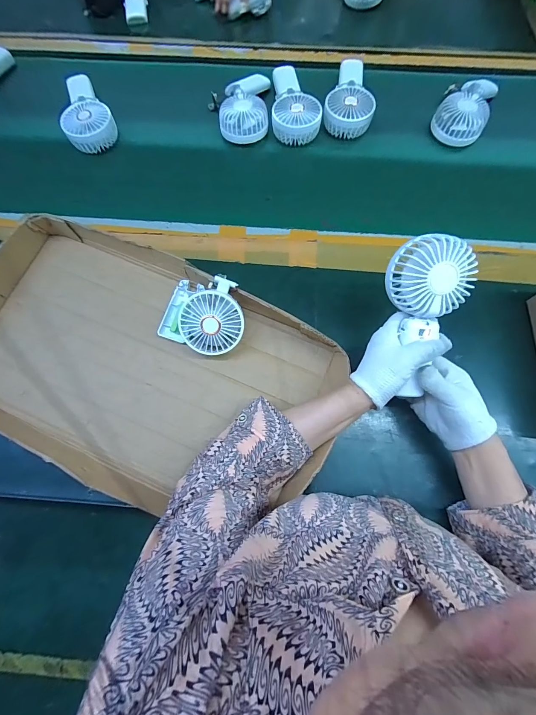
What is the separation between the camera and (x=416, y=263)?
0.326 metres

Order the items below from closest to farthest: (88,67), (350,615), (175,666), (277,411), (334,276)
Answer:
1. (175,666)
2. (350,615)
3. (277,411)
4. (334,276)
5. (88,67)

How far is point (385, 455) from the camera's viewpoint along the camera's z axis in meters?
0.424

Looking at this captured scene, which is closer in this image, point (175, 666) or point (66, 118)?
point (175, 666)

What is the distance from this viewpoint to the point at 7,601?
39.32 inches

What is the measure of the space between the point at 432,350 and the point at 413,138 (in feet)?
1.547

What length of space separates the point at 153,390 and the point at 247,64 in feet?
2.178

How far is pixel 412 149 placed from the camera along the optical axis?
0.569 metres

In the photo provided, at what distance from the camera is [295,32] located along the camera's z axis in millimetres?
779

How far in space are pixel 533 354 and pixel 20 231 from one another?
2.592 feet

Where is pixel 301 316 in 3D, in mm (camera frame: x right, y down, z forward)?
(52, -64, 479)

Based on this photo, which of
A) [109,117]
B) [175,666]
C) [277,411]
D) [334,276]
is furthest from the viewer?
[109,117]

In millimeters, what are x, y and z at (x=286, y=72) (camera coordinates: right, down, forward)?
(36, -549, 591)

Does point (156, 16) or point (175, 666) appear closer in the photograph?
point (175, 666)

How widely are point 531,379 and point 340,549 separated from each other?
400mm

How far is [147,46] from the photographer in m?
0.630

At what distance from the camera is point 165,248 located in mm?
496

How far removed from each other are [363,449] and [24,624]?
1.319 m

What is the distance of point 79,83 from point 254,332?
1.993 feet

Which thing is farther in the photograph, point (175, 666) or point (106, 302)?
point (106, 302)

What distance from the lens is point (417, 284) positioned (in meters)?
0.330

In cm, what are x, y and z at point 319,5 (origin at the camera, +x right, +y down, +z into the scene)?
(12.4, -85.1, 74.2)

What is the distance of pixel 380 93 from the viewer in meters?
0.581
